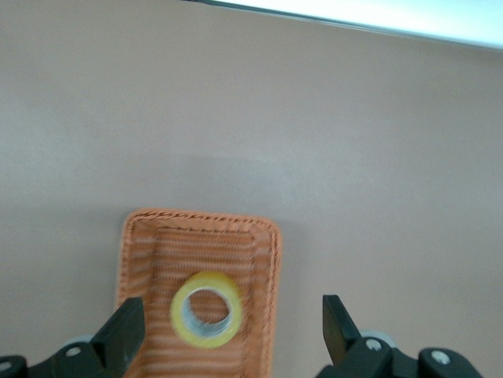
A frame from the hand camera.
Relative to my gripper, is the reddish-brown basket at x=168, y=244 on the left or the right? Answer in a sentence.
Answer:
The reddish-brown basket at x=168, y=244 lies to the gripper's left.
What is the forward (approach-axis) distance from the jaw tips to the reddish-brown basket at x=168, y=244? Answer in a sentence.
Answer:
In the gripper's forward direction, the gap from the tips to the reddish-brown basket at x=168, y=244 measures 351 mm.
